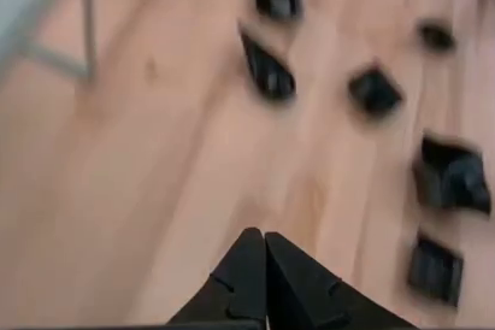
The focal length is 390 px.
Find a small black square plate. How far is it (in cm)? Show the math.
Location: (436, 270)
Endpoints: (411, 259), (460, 279)
Apparent size = sqrt((460 - 411)^2 + (279 - 259)^2) = 53 px
Physical size: about 5.2 cm
Depth = focal length * physical size / apparent size = 390 * 5.2 / 53 = 38.3 cm
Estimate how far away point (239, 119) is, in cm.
36.7
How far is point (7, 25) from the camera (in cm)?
33.1
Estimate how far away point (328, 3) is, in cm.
44.6
